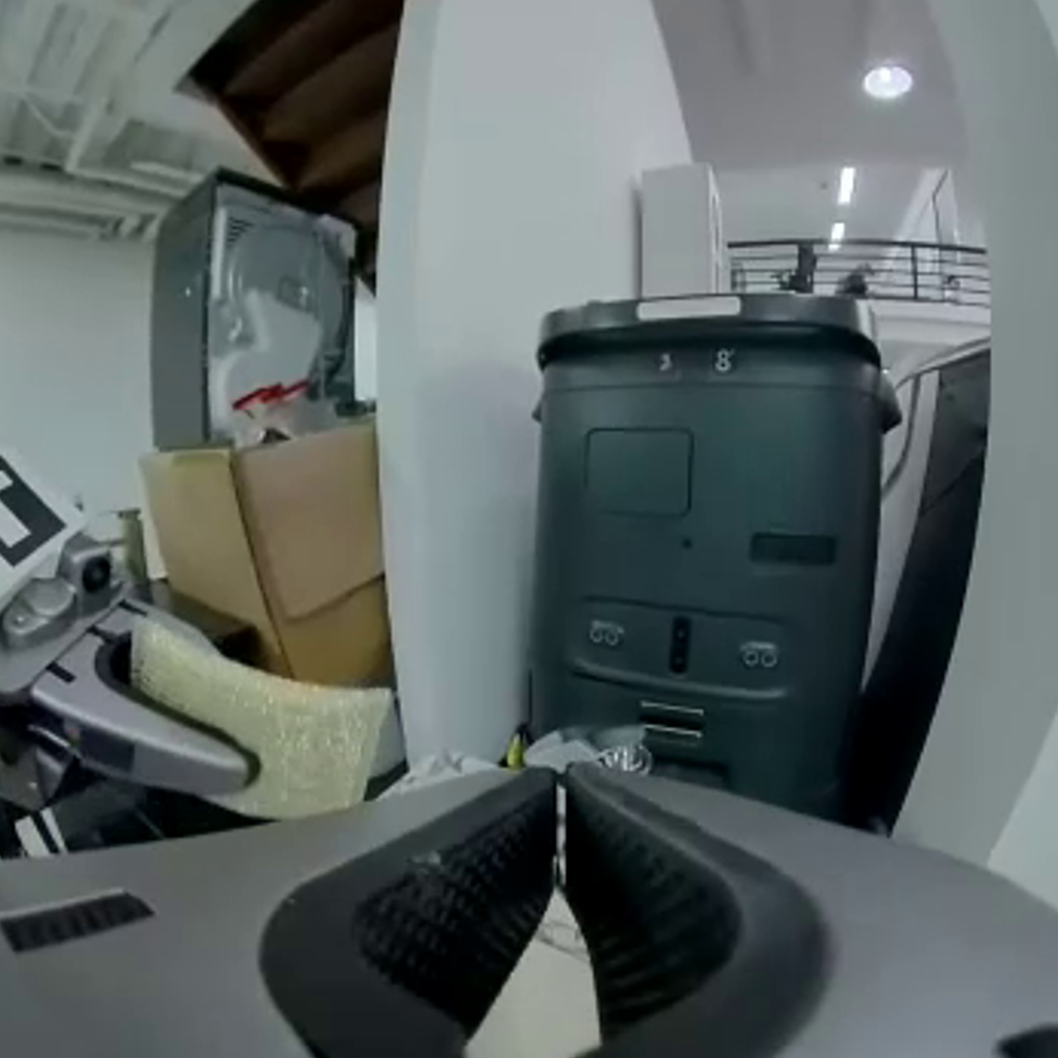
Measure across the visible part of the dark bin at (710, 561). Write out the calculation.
Real span: about 53.5 cm
Edge pixels: (535, 546), (874, 558)
Span in pixels = sqrt((874 - 535)^2 + (558 - 546)^2) = 339 px
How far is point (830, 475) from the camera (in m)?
0.584
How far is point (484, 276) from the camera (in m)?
0.835
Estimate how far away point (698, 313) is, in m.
0.546
